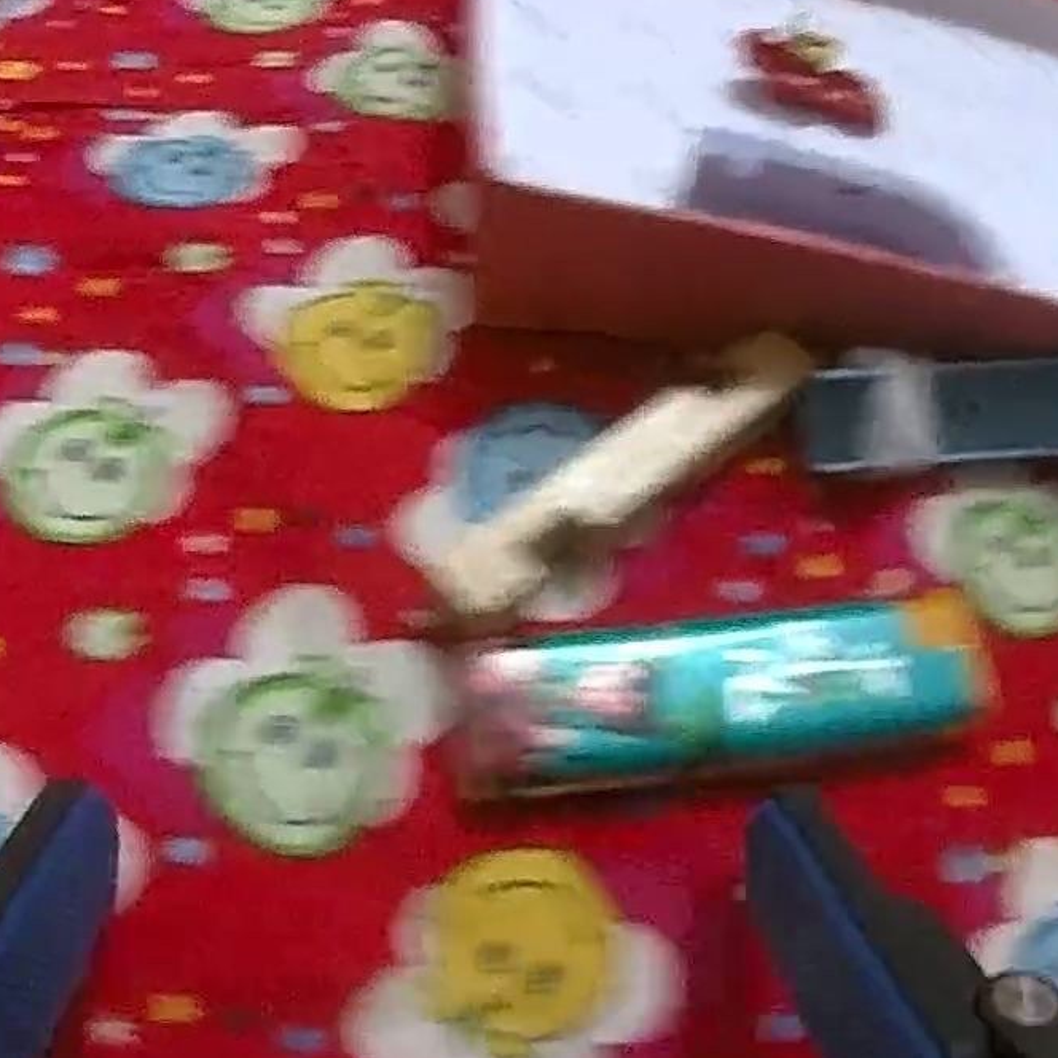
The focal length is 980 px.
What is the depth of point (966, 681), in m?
0.13
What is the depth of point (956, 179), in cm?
20.2
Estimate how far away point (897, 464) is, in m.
0.15
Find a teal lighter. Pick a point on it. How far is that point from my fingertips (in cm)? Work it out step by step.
Where the fingertips would meet: pixel (422, 791), depth ≈ 13.1 cm
Teal lighter: pixel (603, 709), depth ≈ 12.9 cm
Ahead = object depth − fingertip depth = 12.9 − 13.1 = -0.2 cm
Right of the fingertips ≈ 2.4 cm
Down from the fingertips ≈ -1.1 cm
Straight-line distance = √(ahead² + right² + down²) = √((-0.2)² + 2.4² + (-1.1)²) = 2.6 cm
